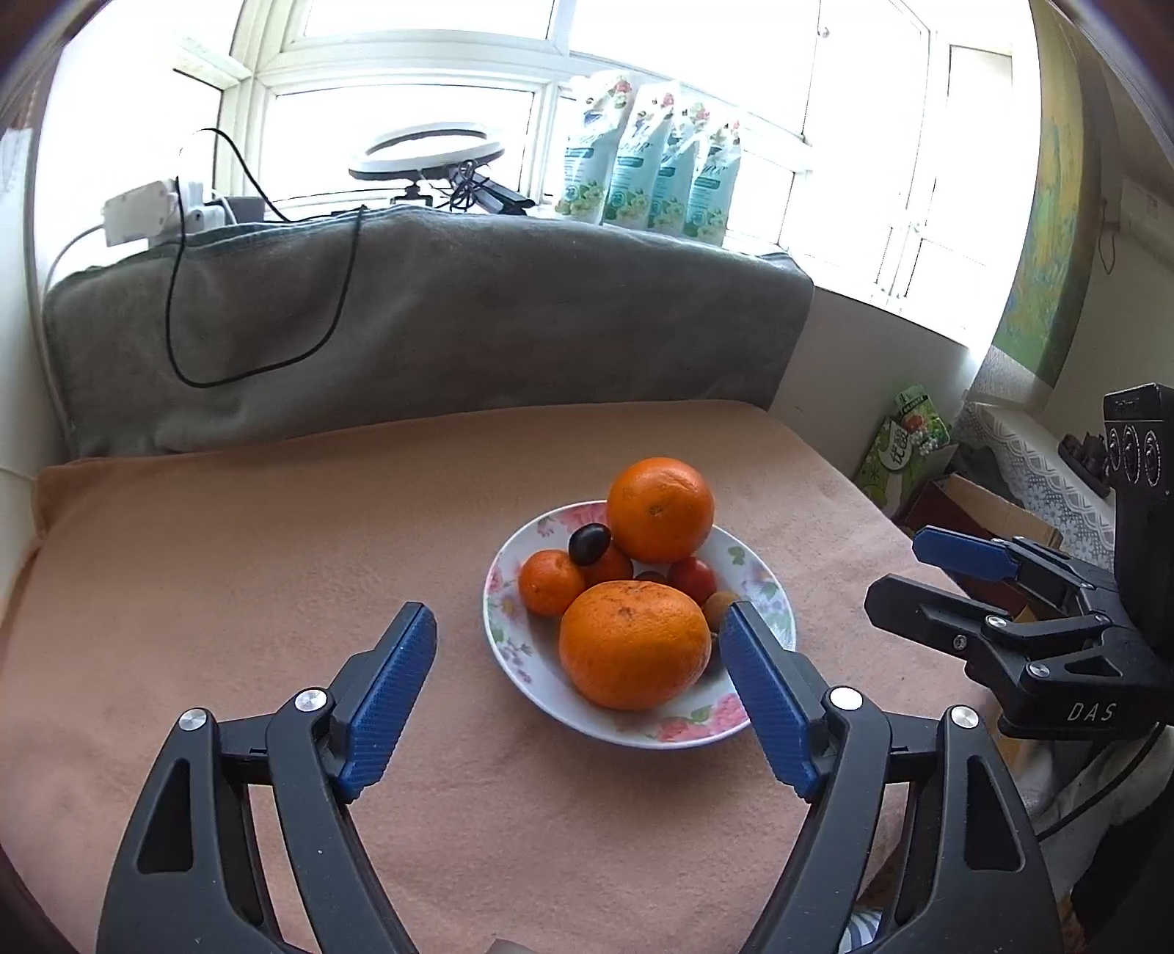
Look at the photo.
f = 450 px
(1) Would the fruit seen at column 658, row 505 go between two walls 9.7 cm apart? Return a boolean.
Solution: true
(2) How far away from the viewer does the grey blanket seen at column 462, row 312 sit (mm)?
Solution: around 334 mm
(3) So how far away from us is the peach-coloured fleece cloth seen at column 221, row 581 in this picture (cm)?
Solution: around 22.8 cm
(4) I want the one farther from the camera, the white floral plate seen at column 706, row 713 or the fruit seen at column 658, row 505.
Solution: the fruit
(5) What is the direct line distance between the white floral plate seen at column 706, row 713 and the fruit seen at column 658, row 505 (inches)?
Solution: around 4.4 in
